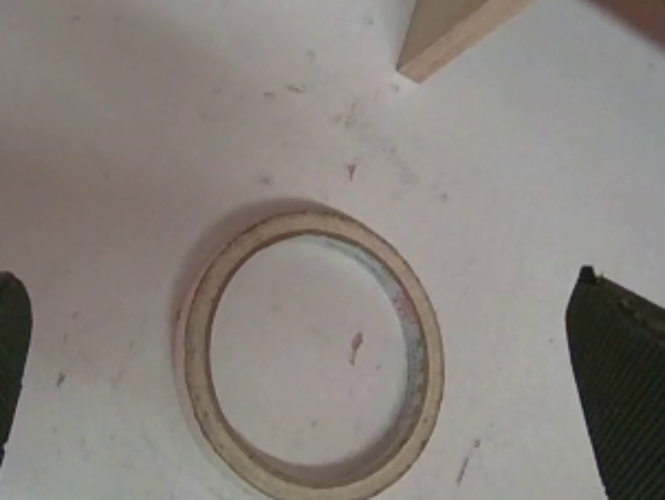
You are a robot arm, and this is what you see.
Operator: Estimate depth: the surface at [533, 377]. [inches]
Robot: 12.7 in
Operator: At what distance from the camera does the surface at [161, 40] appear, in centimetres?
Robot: 28.4 cm
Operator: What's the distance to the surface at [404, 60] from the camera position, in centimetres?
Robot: 32.5 cm
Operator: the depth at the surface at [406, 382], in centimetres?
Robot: 29.7 cm
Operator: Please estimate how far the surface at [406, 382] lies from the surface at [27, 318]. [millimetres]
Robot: 169 mm
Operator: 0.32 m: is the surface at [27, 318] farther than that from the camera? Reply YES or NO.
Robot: NO
